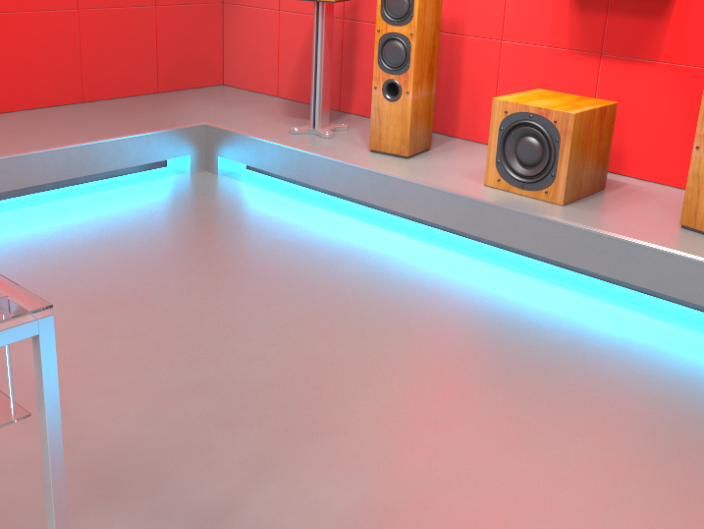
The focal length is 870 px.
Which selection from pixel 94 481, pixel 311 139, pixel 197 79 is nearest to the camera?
pixel 94 481

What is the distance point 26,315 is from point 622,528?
4.52 feet

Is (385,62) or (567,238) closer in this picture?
(567,238)

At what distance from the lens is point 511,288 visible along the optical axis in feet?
10.5

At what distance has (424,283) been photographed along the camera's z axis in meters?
3.21

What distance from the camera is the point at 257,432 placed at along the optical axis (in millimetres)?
2236

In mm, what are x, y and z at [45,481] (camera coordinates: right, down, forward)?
(-478, 337, 1364)

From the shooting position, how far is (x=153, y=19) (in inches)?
193

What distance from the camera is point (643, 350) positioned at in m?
2.78

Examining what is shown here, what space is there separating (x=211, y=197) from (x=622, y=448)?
7.84 ft

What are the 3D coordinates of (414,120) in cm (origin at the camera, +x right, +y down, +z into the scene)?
(28, -64, 386)

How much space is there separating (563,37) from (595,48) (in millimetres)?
161

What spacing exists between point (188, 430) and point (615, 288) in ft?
5.77

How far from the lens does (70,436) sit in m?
2.18

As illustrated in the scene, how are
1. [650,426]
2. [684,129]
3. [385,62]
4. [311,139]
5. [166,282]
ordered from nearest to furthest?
[650,426], [166,282], [684,129], [385,62], [311,139]

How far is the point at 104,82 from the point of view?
15.7 feet

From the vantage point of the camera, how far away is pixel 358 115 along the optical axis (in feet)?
15.5

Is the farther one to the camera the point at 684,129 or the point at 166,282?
the point at 684,129

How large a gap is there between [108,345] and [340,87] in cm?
255

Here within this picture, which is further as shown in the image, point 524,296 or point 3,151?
point 3,151

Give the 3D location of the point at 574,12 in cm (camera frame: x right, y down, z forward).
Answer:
(96, -109, 375)

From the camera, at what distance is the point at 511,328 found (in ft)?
9.45

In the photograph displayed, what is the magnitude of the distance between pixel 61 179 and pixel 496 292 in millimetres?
2006
